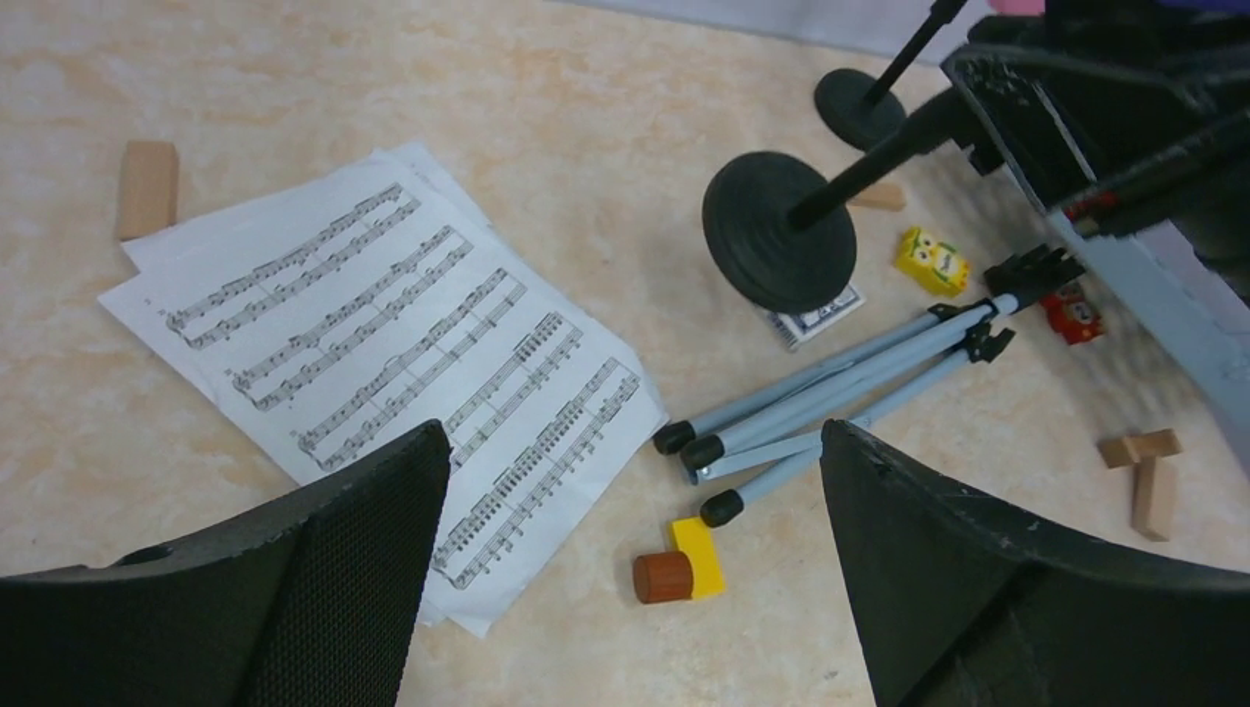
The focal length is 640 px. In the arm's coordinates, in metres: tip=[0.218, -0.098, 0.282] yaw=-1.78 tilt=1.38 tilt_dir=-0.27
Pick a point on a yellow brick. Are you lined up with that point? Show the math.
Yellow brick: at (692, 533)
Where the gripper would land if lowered straight down: (495, 594)
Offset right in the image ≈ 0.123 m
Offset up in the image ≈ 0.042 m
Image right, in the arm's axes = (cos(yaw), sin(yaw)) = (cos(-1.78), sin(-1.78)) = (-0.208, -0.978)
Image up, in the arm's axes = (-sin(yaw), cos(yaw)) = (0.978, -0.208)
Move = offset right × image right + offset up × image up = 0.123 × (-0.208, -0.978) + 0.042 × (0.978, -0.208) = (0.015, -0.129) m
New position = tip + move = (0.218, -0.098) + (0.015, -0.129) = (0.233, -0.227) m
Length of the move = √(0.015² + (-0.129)²) = 0.130 m
Lined up (within 0.02 m)? 0.130 ≥ 0.02, so no
